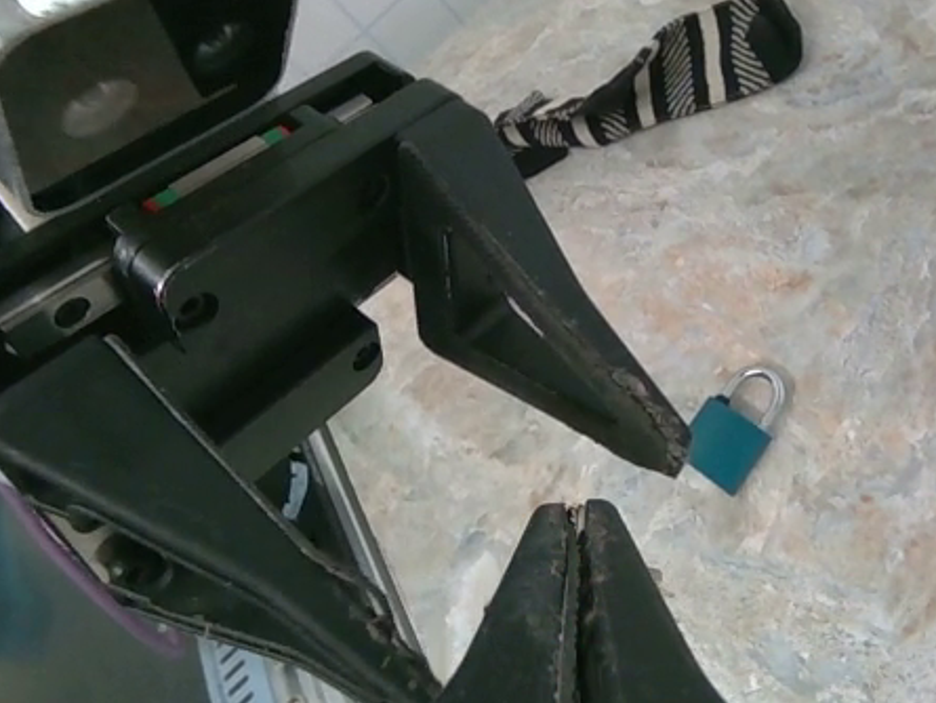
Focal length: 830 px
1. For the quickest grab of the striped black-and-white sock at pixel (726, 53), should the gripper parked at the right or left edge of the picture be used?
right
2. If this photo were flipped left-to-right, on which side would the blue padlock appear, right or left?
left
